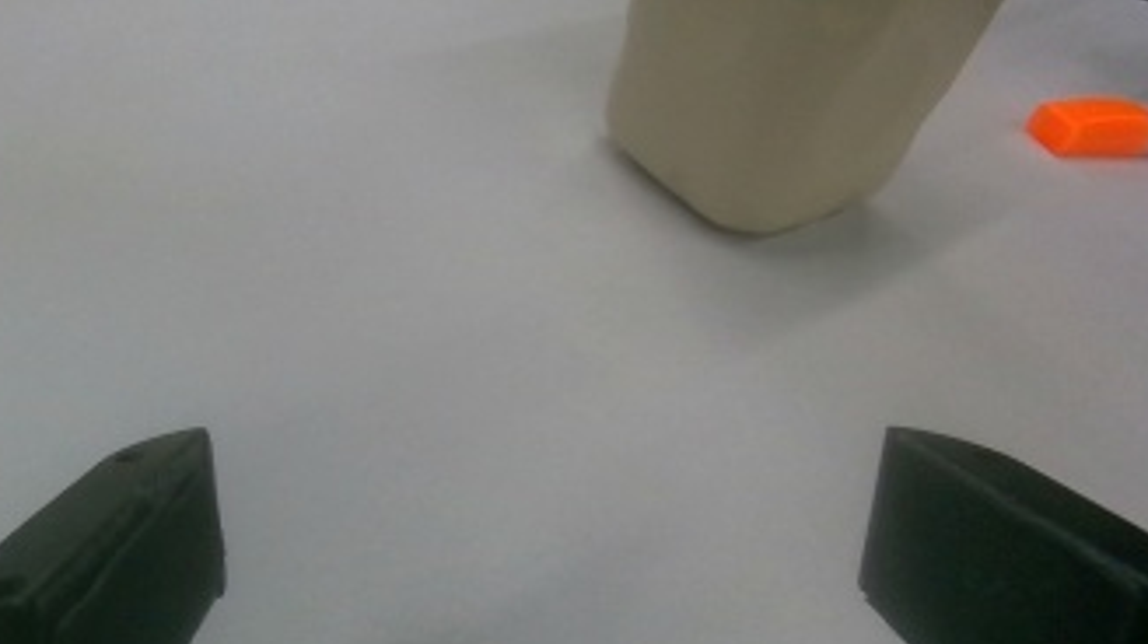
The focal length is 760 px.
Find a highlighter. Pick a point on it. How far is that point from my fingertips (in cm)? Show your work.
Where the fingertips would meet: pixel (535, 460), depth ≈ 11.2 cm
Highlighter: pixel (1079, 127), depth ≈ 30.0 cm
Forward = object depth - fingertip depth = 30.0 - 11.2 = 18.8 cm
Right of the fingertips ≈ 23.6 cm
Down from the fingertips ≈ -12.1 cm
Distance = sqrt(forward^2 + right^2 + down^2) = sqrt(18.8^2 + 23.6^2 + (-12.1)^2) = 32.5 cm
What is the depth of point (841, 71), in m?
0.191
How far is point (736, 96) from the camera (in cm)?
20.8
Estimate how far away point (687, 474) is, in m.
0.175
